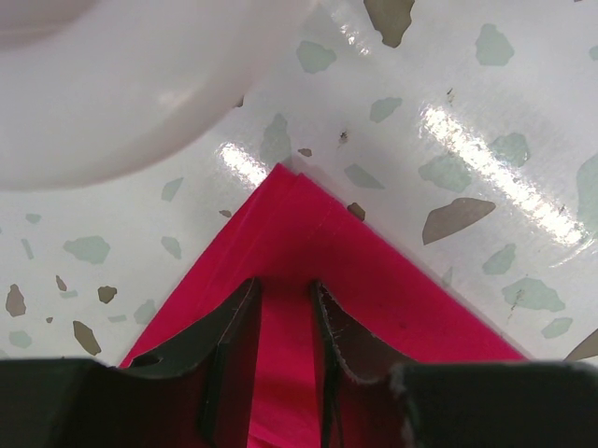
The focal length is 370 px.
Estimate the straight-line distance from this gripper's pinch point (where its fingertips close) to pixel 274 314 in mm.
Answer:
16

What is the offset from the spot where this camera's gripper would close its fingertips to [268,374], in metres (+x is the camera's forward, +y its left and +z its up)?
(0.016, 0.008, -0.042)

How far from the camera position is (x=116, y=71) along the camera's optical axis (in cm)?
14.0

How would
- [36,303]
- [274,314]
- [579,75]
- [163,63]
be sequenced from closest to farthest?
[579,75] < [163,63] < [274,314] < [36,303]

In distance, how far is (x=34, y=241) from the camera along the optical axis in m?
0.17

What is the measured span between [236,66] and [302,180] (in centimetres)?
4.7

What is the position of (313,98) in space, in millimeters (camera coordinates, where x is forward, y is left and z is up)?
(129, -3, 46)

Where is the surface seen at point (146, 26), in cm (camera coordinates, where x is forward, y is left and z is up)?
(13.3, 5.8, 7.4)

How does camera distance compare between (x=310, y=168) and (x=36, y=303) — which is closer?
(x=310, y=168)

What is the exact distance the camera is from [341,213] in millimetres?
138

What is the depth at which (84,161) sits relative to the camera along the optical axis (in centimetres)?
15.5

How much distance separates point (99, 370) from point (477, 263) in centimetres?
13.2

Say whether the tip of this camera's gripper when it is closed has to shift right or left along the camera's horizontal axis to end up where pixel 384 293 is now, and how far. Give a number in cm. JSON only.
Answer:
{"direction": "right", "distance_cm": 4.0}

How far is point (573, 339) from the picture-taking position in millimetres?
138

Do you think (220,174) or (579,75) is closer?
(579,75)

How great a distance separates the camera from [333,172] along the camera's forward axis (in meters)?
0.14

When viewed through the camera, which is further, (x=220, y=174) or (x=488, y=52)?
(x=220, y=174)

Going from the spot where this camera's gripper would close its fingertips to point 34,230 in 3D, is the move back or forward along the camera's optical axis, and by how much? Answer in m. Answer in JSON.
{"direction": "forward", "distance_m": 0.024}

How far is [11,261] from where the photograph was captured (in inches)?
7.13

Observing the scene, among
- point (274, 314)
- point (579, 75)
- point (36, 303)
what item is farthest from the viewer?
point (36, 303)

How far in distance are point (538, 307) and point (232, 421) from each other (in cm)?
11.9

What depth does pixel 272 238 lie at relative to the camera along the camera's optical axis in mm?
146

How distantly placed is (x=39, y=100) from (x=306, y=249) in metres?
0.13

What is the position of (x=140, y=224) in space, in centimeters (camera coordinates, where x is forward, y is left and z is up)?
(16.0, 7.2, 0.1)

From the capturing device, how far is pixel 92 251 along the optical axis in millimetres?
169

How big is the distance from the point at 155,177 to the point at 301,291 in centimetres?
7.7

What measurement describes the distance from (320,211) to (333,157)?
0.068 ft
